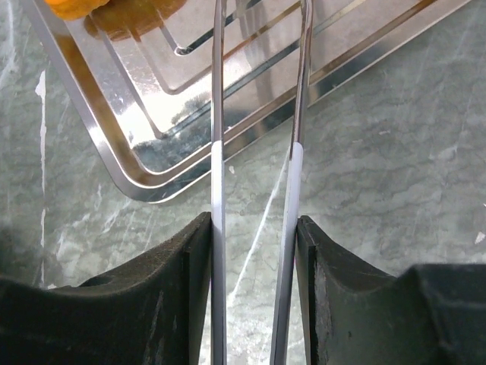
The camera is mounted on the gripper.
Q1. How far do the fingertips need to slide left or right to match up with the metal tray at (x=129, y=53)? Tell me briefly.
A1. 4.0 inches left to line up with the metal tray at (x=129, y=53).

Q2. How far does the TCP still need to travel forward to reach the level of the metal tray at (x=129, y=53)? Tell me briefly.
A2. The metal tray at (x=129, y=53) is 6.0 inches ahead.

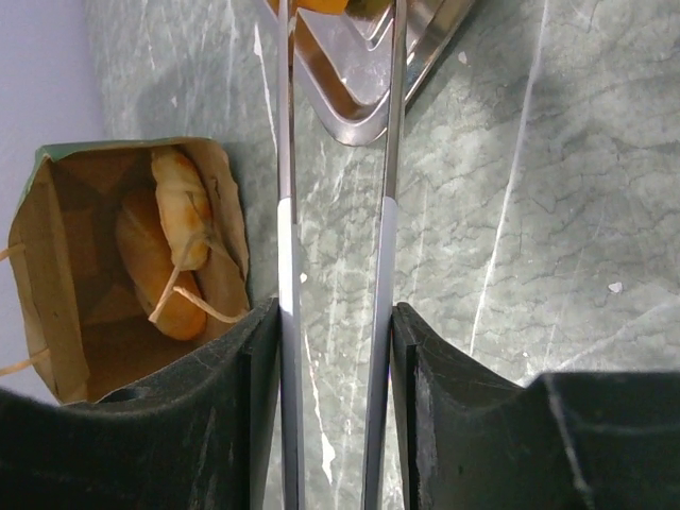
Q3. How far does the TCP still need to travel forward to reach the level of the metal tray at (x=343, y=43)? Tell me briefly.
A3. The metal tray at (x=343, y=43) is 6.4 inches ahead.

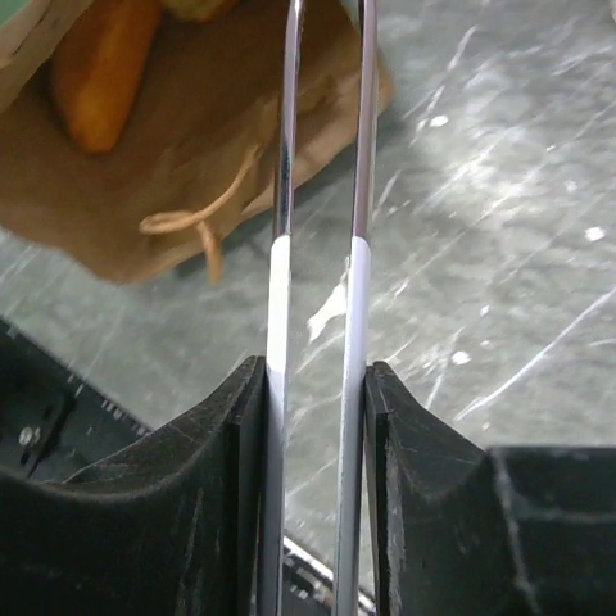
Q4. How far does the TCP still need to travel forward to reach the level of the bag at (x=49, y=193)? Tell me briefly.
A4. The bag at (x=49, y=193) is 7.1 inches ahead.

